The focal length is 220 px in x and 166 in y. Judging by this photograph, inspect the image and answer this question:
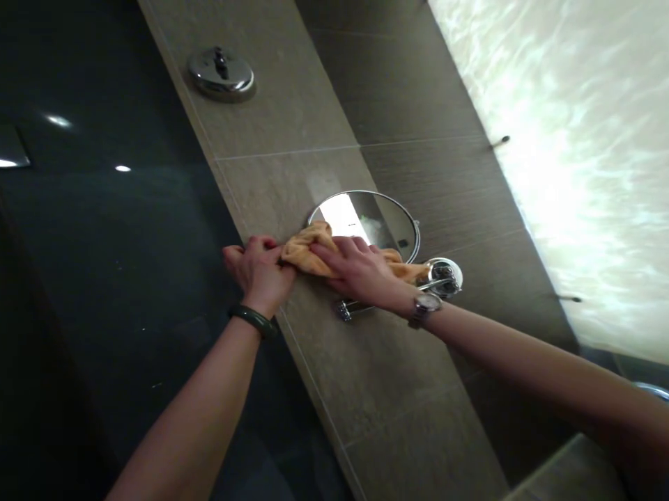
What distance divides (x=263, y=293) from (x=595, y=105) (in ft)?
2.179

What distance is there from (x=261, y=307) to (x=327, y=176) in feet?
0.970

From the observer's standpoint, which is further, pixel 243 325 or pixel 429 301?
pixel 429 301

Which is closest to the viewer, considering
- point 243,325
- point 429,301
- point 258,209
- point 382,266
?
point 243,325

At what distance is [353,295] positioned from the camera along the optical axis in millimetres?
283

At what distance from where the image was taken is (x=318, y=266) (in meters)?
0.294

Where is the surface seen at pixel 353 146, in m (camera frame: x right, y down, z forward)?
(0.035, -0.255, 0.406)

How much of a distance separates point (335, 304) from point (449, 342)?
170 millimetres

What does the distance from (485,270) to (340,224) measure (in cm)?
154.3

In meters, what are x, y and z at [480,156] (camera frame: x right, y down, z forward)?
(0.328, -0.282, 0.498)

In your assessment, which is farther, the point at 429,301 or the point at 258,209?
the point at 258,209

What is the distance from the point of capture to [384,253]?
35.8cm

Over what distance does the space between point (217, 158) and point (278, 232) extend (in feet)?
0.566

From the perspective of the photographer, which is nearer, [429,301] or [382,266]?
[429,301]

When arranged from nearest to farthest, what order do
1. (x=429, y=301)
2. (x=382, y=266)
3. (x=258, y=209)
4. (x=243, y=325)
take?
(x=243, y=325) < (x=429, y=301) < (x=382, y=266) < (x=258, y=209)

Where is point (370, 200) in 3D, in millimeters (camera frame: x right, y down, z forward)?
(300, -557, 1837)

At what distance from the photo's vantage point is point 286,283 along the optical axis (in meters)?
0.278

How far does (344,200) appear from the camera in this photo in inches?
68.76

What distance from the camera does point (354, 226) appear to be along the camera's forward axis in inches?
73.06

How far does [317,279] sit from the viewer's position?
1.151 ft

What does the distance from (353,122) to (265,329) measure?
1.577 feet

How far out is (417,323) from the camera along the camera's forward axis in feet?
0.846

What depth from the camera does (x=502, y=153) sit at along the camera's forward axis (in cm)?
51.5
